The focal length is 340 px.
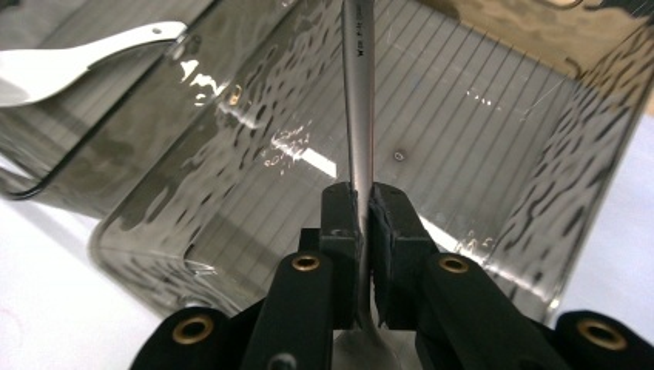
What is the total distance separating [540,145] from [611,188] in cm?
4.7

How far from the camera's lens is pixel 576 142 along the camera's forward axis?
0.570 feet

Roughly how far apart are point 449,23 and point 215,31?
0.549ft

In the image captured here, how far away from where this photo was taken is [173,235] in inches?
6.74

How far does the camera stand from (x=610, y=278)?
187 mm

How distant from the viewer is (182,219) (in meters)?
0.171

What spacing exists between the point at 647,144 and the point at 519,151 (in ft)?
0.257

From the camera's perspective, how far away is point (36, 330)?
182mm

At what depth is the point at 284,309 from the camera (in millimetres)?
57

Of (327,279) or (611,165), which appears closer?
(327,279)

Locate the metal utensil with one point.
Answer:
(358, 93)

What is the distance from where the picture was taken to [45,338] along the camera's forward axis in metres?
0.181

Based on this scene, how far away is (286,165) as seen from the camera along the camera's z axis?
8.27 inches

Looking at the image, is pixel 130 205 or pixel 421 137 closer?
pixel 130 205

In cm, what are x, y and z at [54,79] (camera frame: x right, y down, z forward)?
(-17.5, -6.8, 21.5)

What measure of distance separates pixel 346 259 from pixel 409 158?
0.148 metres

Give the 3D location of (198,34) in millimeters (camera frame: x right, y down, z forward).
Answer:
(-60, -70, 156)

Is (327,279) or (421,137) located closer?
(327,279)
